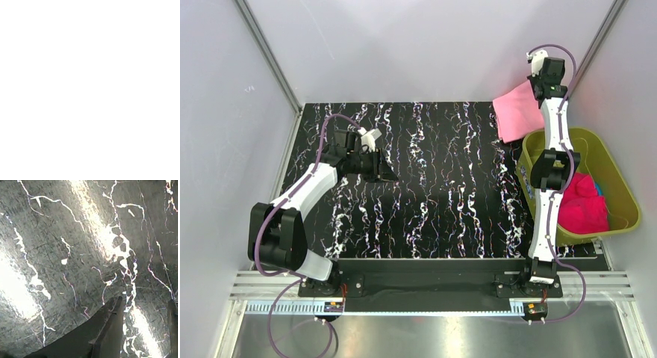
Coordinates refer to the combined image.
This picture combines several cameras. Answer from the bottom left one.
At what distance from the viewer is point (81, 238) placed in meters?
0.285

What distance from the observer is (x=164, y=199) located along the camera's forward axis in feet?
1.099

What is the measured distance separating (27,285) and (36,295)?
13mm

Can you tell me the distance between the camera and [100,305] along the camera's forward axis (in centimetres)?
30.9

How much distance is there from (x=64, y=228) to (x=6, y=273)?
6.3 centimetres

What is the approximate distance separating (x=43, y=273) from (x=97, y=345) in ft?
0.619

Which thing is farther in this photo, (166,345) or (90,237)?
(166,345)

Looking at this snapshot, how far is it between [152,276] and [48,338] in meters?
0.138

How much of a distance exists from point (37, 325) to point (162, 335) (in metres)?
0.175

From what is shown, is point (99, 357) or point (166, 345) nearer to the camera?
point (99, 357)

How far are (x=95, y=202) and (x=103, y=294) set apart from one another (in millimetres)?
93

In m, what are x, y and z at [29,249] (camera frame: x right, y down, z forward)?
(-0.048, -0.016, 0.259)

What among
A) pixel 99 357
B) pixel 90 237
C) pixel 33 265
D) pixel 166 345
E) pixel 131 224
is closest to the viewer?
pixel 99 357

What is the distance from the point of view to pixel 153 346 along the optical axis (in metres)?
0.368

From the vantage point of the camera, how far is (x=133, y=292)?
332mm

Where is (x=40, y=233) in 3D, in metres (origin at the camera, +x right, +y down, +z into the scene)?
(-0.040, -0.030, 0.262)

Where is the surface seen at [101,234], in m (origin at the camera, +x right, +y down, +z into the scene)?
(0.013, -0.034, 0.295)

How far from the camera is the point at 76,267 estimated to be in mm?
287

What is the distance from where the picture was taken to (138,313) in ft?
1.123

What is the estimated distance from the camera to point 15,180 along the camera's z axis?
0.244 m

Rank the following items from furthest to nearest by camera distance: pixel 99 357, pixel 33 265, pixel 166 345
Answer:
pixel 166 345
pixel 33 265
pixel 99 357

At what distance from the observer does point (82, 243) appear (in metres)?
0.286
